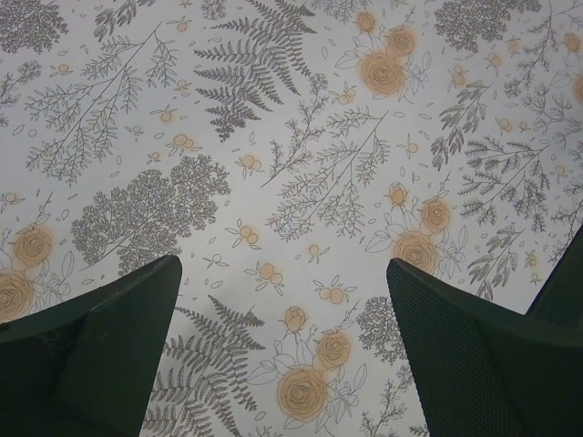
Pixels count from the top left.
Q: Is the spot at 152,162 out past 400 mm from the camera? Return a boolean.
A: False
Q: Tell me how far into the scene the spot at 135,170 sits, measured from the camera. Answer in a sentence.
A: It's about 293 mm away.
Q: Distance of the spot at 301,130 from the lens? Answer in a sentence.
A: I'd estimate 315 mm.
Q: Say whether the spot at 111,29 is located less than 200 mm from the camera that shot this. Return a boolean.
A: False
